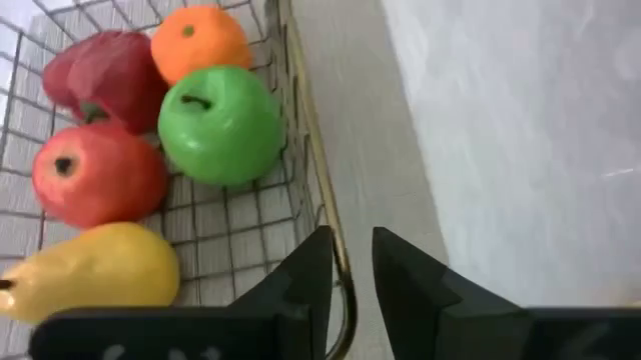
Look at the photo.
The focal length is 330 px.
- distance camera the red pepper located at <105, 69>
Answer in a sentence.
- The red pepper located at <105, 69> is at a depth of 8.2 inches.
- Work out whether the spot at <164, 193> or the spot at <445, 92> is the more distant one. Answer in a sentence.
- Seen from the camera, of the spot at <164, 193> and the spot at <445, 92> the further one is the spot at <445, 92>.
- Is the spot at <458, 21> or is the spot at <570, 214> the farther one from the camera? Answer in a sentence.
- Out of the spot at <458, 21> and the spot at <570, 214>, the one further from the camera is the spot at <458, 21>.
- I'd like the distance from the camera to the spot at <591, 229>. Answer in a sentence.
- From the viewpoint of this photo, the spot at <591, 229> is 8.8 inches away.
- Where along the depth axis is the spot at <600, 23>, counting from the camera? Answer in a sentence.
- The spot at <600, 23> lies at roughly 10.8 inches from the camera.
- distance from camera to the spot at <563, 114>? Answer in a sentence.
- Seen from the camera, the spot at <563, 114> lies at a depth of 9.9 inches.
